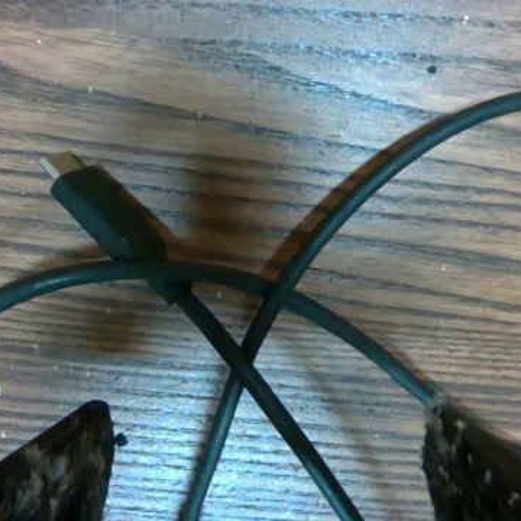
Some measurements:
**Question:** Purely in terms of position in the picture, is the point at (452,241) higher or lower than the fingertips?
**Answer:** higher

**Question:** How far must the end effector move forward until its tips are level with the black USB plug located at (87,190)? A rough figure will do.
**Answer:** 1 in

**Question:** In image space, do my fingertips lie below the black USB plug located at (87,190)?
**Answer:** yes

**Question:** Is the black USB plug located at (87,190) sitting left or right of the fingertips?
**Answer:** left

